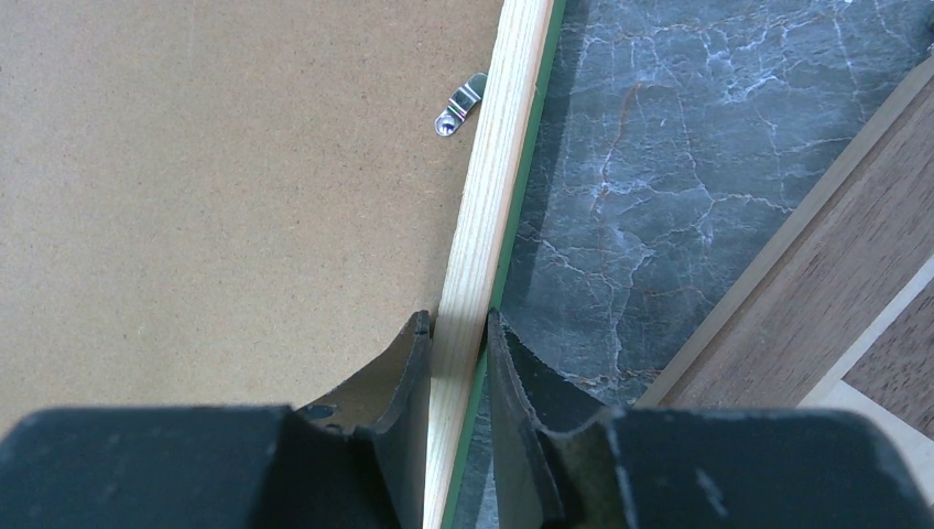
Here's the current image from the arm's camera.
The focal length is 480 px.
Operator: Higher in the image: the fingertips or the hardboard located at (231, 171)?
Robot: The hardboard located at (231, 171)
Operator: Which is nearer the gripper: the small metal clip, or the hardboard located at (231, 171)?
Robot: The small metal clip
